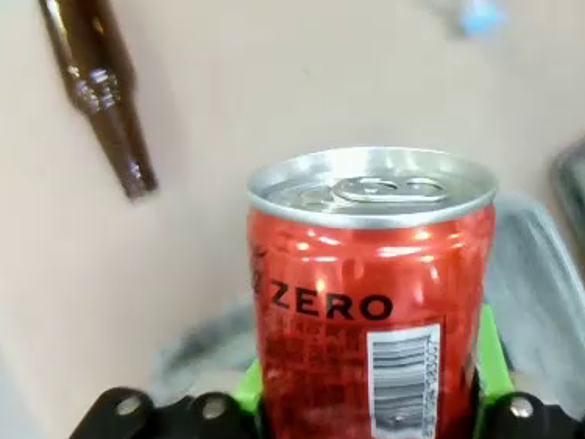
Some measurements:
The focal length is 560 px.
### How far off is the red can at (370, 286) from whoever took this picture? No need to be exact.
4 in.

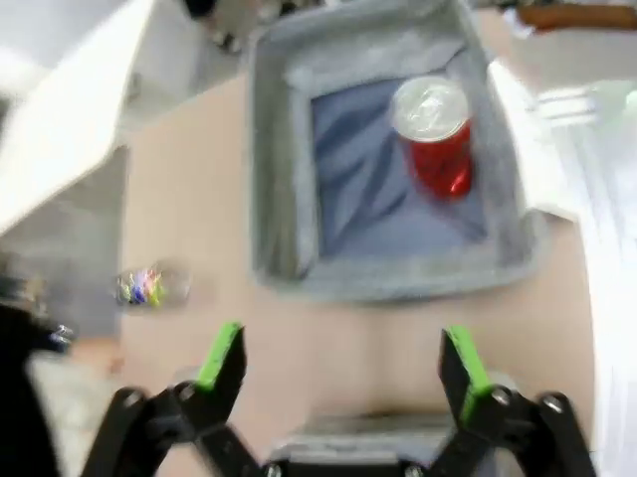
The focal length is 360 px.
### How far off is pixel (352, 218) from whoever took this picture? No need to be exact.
14 in.

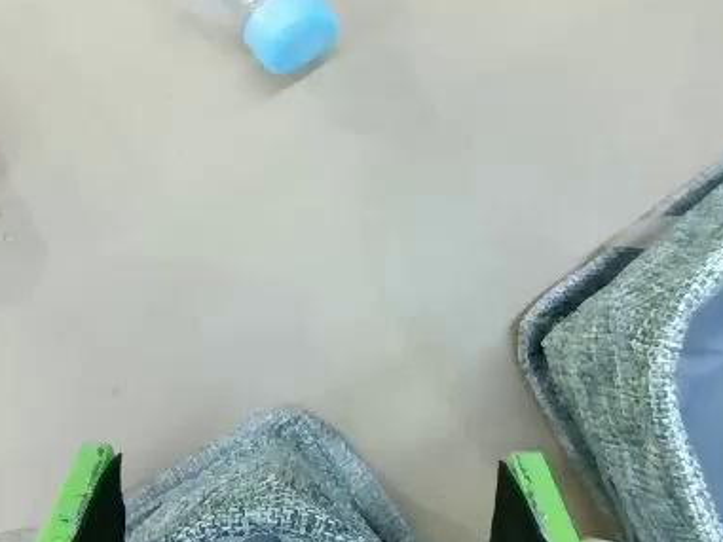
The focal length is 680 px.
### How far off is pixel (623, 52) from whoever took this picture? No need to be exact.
11 in.

